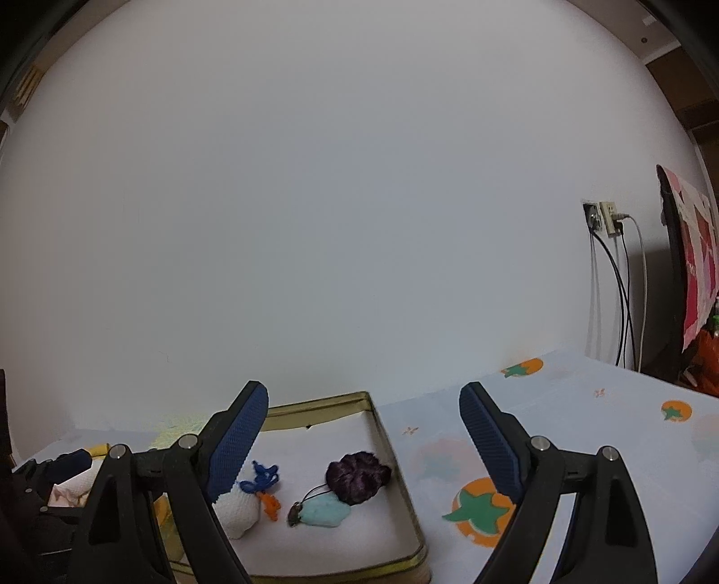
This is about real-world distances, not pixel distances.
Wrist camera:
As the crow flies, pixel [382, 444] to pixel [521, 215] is 43.0 cm.
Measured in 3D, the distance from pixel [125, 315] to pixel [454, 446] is 55.4 cm.
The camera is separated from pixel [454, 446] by 28.1 cm.
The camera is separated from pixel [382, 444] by 30.3 cm.
